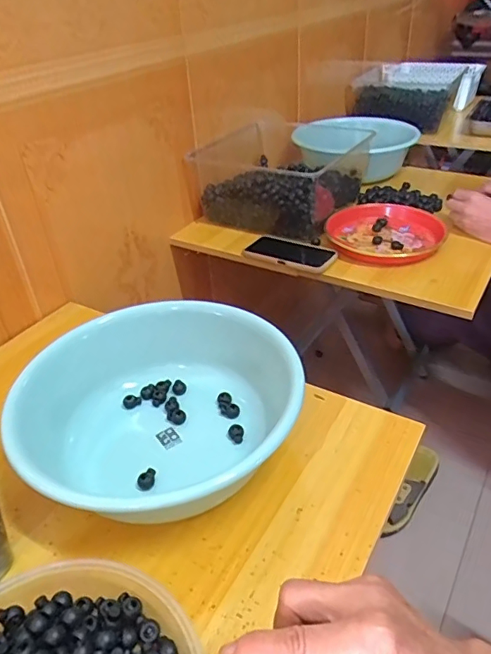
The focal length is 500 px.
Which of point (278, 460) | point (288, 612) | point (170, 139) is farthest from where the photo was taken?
point (170, 139)

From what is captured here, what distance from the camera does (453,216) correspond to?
93.8cm

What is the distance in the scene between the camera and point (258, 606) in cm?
42.4

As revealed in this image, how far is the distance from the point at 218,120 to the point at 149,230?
0.275 m

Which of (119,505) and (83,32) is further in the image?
(83,32)

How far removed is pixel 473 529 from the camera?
3.192ft

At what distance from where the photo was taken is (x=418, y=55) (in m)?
1.694

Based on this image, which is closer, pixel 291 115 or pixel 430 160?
pixel 291 115

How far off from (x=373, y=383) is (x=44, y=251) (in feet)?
2.620

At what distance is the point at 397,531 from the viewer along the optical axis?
3.169 feet

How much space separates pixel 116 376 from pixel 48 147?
0.366 metres

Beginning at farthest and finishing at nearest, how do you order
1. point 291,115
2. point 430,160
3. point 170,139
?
point 430,160 → point 291,115 → point 170,139

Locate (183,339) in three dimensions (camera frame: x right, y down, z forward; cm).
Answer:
(-7.8, 1.6, 63.0)

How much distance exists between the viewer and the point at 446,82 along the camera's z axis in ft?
4.121

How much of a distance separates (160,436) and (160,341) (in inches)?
4.67

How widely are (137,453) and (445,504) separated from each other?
0.718 meters

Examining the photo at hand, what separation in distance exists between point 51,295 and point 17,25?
14.87 inches

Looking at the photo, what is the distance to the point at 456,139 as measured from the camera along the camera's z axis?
4.227ft

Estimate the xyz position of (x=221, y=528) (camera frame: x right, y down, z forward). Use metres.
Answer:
(-0.023, 0.195, 0.484)

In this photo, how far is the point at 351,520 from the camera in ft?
1.574

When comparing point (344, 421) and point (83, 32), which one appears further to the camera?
point (83, 32)

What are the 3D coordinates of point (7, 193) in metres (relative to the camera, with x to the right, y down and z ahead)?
(-0.334, -0.187, 0.701)

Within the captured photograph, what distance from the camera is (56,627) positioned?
0.389 m
